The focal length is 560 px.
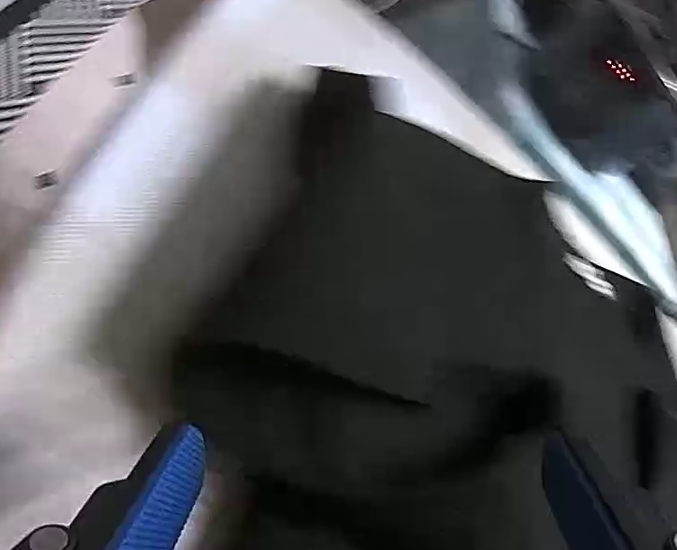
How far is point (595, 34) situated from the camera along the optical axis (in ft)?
2.716

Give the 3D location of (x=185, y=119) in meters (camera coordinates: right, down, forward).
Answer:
(-0.072, -0.072, 0.246)

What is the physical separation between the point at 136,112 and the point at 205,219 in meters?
0.059

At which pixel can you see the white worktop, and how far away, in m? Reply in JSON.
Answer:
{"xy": [137, 219], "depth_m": 0.209}

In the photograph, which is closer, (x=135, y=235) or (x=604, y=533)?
(x=604, y=533)

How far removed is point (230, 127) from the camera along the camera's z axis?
0.262 m

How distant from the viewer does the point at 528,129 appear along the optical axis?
0.848m

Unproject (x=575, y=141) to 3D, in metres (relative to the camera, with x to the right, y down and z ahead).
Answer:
(0.421, -0.242, 0.909)

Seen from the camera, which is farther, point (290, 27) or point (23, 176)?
point (23, 176)

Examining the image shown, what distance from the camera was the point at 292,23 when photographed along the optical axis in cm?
33.7

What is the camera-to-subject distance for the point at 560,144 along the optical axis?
91.1cm

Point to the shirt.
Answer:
(434, 346)

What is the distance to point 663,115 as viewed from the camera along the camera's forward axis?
82.8 centimetres

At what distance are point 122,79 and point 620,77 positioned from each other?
2.801 feet

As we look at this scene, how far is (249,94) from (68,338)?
16.6 cm

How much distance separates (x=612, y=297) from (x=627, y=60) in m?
0.552

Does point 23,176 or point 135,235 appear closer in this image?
point 135,235

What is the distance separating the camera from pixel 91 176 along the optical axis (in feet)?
0.667

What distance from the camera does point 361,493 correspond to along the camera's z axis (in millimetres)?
196
